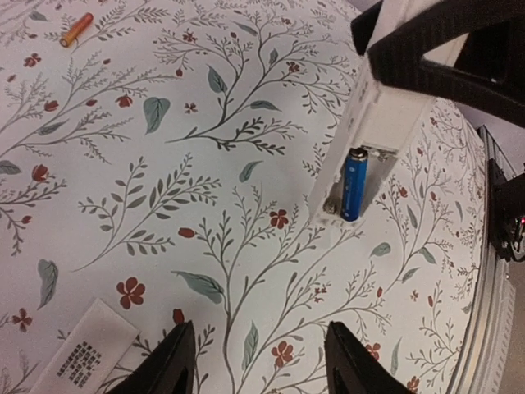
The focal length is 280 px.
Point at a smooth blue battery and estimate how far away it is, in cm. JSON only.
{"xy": [356, 162], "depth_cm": 12.2}
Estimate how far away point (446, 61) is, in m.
0.077
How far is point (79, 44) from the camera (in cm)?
18.0
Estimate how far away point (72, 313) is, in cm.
11.7
